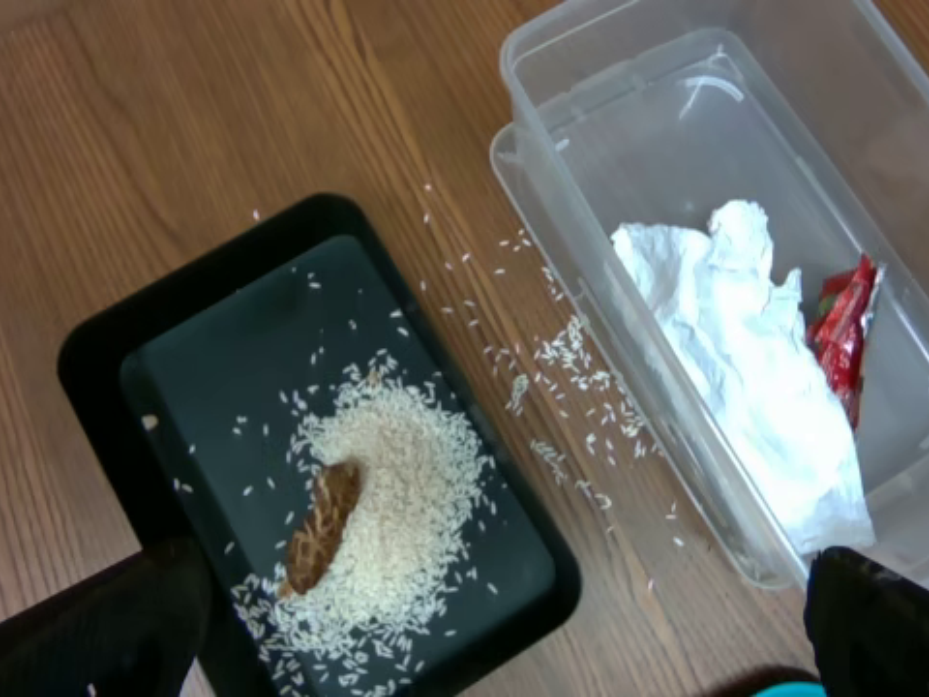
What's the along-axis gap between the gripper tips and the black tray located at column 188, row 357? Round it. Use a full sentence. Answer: Depth-wise, along the approach, the black tray located at column 188, row 357 lies in front of the fingers by 10 in.
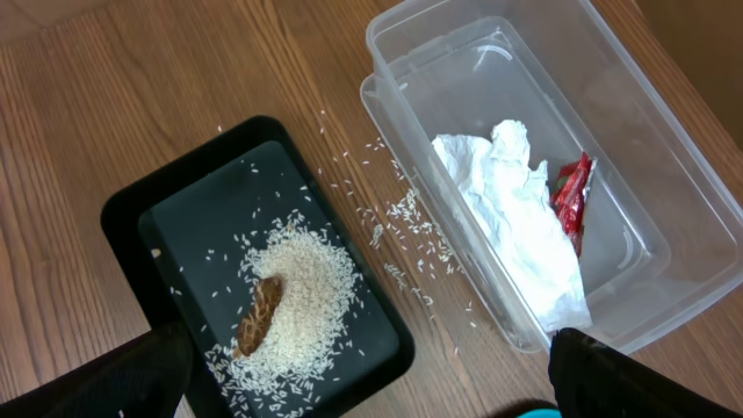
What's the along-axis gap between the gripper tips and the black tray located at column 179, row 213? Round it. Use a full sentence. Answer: Depth-wise, along the approach, the black tray located at column 179, row 213 lies in front of the fingers by 10 in.
